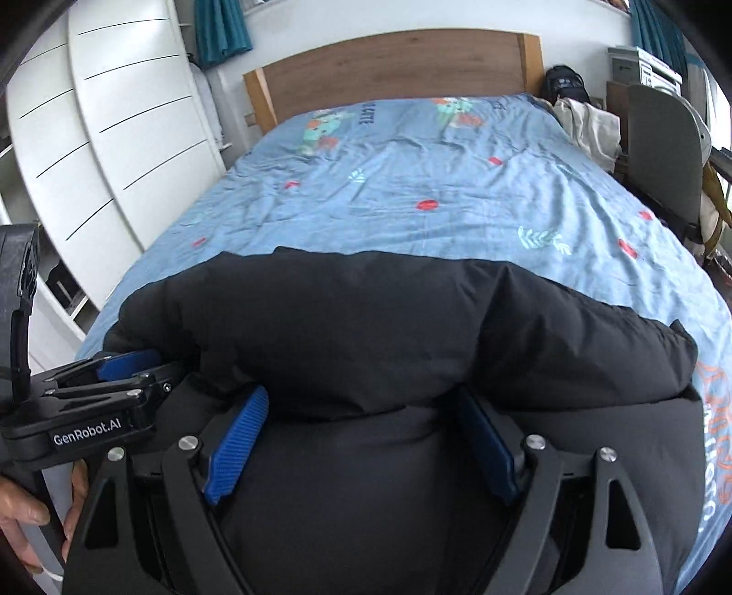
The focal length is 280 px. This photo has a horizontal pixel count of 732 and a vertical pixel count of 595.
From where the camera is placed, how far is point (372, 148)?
0.809 m

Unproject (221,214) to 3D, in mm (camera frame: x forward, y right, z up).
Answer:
(714, -408, 274)

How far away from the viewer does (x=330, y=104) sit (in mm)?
1238

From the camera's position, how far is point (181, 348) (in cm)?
12.4

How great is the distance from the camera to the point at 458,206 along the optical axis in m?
0.458

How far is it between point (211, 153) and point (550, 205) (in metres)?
1.704

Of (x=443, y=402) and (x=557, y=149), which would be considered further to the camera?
(x=557, y=149)

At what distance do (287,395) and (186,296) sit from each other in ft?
0.234

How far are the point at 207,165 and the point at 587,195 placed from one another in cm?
174.3

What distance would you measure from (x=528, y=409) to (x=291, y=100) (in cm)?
174.4

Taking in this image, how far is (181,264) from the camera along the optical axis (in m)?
0.540

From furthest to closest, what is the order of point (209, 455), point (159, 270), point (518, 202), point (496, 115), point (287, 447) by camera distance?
point (496, 115), point (159, 270), point (518, 202), point (287, 447), point (209, 455)

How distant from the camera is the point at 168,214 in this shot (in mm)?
1094

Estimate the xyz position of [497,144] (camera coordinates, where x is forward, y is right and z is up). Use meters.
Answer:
(0.686, 0.416, 0.503)

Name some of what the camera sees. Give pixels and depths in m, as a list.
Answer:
- wooden headboard (393,68): 1.039 m

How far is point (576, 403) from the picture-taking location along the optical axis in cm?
9.7

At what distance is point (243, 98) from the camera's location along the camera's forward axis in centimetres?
128.8

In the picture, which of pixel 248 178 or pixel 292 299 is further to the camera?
pixel 248 178
